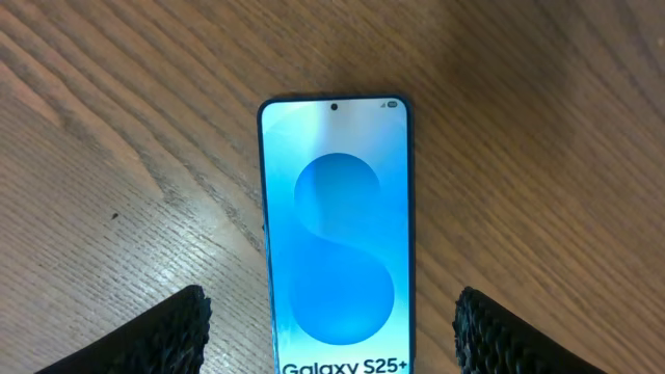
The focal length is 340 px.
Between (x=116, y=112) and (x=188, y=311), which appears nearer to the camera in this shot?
(x=188, y=311)

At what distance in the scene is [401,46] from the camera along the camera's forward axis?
0.560ft

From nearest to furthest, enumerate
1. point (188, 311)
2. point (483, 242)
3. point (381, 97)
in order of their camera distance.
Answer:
point (188, 311) → point (381, 97) → point (483, 242)

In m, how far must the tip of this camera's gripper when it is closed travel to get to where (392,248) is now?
0.085

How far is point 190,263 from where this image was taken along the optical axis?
179mm

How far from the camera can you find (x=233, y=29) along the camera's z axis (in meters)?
0.165

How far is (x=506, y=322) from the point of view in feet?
0.236

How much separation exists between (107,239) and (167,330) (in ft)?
0.426

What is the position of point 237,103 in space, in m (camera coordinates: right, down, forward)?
(-0.049, -0.042, 0.170)

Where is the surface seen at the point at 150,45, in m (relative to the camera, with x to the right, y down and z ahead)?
(-0.091, -0.070, 0.164)

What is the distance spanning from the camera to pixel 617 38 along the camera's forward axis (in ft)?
0.580

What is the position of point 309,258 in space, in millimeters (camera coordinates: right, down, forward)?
(-13, 36, 174)

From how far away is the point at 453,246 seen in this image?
0.611ft

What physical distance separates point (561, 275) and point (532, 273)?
18mm

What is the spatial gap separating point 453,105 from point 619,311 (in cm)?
15.9

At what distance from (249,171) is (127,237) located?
73 mm

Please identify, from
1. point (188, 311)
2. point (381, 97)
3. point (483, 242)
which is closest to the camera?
point (188, 311)

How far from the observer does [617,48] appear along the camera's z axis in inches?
6.98

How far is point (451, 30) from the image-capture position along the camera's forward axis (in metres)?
0.171

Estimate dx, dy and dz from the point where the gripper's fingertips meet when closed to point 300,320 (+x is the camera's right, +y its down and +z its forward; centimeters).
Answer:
(-1.7, 3.7, 8.3)

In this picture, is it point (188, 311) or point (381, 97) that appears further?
point (381, 97)

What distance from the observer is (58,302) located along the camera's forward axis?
178 millimetres

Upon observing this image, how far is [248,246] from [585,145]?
7.52 inches

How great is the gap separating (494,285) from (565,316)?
50 millimetres

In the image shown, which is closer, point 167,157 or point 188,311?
point 188,311

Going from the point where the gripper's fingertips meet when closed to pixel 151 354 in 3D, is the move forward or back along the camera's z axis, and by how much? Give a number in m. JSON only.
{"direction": "back", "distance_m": 0.026}

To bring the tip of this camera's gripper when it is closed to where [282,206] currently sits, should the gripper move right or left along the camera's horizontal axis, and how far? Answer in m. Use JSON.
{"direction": "left", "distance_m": 0.026}
